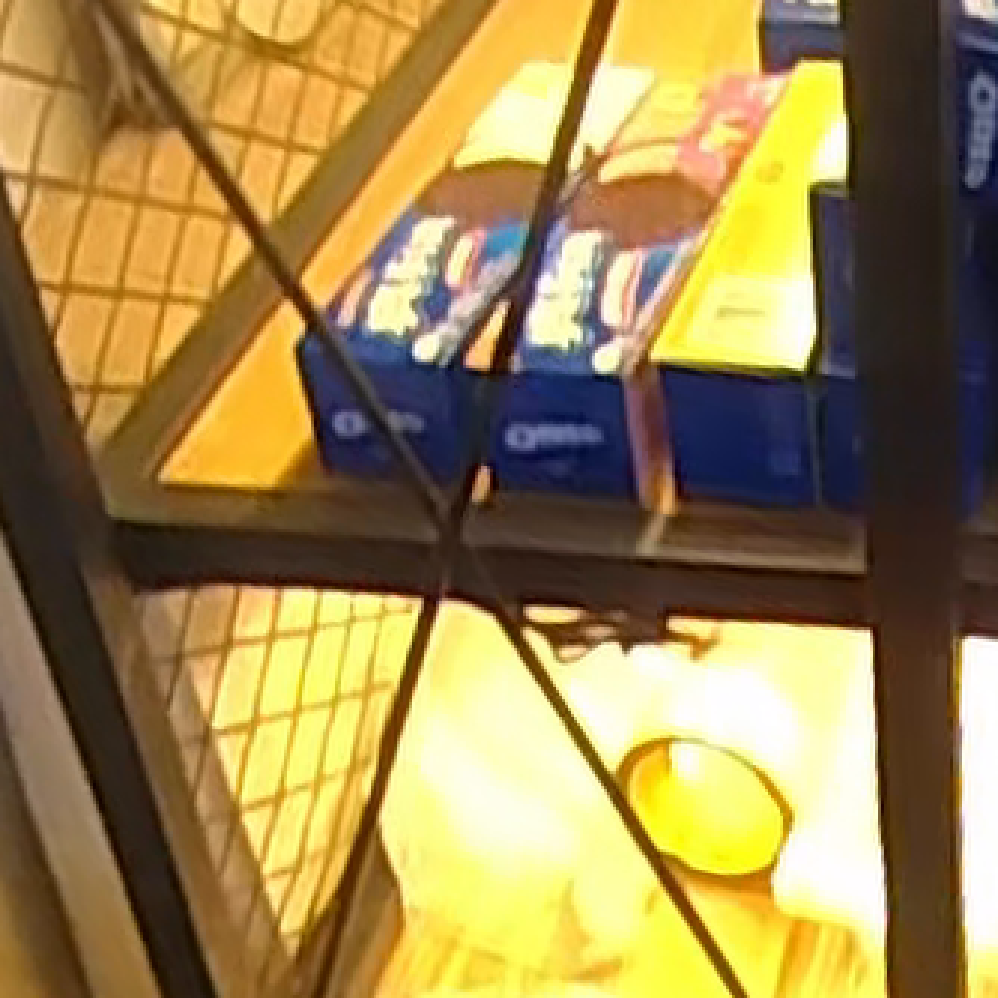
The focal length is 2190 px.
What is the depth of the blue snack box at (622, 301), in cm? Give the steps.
Endpoints: (692, 81), (565, 495)
True span ≈ 15.1 cm
Span in the image = √((692 - 565)² + (495 - 81)²) = 433 px
Distance from the camera = focal length × true span / span in the image = 2190 × 15.1 / 433 = 76.4 cm
